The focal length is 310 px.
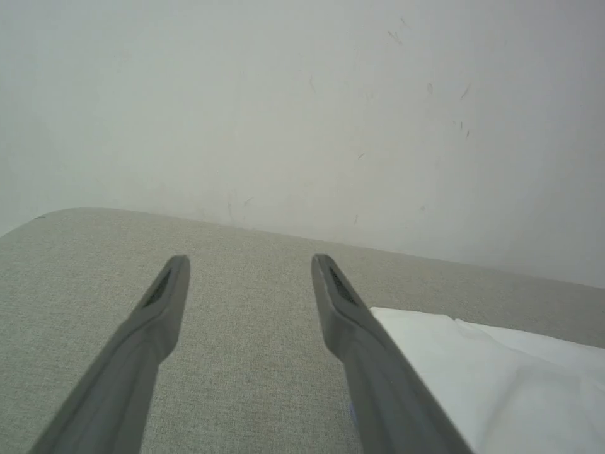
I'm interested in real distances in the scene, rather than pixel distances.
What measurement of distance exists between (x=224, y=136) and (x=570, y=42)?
591 mm

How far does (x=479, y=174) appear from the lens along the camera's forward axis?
0.622 m

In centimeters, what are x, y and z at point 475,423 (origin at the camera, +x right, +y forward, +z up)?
(12.3, 23.5, -14.0)

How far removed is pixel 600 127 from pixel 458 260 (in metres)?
0.345

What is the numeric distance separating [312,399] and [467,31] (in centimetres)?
57.1

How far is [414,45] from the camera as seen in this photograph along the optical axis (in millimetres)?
507

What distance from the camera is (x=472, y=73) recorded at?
0.534 meters

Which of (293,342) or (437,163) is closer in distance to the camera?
(293,342)

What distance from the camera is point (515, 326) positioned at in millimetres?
364

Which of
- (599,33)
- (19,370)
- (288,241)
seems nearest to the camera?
(19,370)

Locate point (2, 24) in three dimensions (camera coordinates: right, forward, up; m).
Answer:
(-0.501, 0.428, 0.342)

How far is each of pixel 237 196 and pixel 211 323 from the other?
372 millimetres

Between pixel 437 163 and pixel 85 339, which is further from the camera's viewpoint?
pixel 437 163

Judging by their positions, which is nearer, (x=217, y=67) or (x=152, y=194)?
(x=217, y=67)

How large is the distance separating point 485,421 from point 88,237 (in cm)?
44.6

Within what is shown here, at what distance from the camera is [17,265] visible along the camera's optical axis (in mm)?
294

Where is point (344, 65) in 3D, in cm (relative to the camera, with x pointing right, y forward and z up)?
(6.8, 51.3, 26.5)

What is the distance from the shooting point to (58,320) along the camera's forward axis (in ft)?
0.798

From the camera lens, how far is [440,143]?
58.8 cm

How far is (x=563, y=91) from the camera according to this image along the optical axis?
0.557 meters

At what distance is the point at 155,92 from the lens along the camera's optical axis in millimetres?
508

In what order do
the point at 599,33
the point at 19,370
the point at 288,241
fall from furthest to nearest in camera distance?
the point at 599,33 → the point at 288,241 → the point at 19,370

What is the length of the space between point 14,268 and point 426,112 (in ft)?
2.088
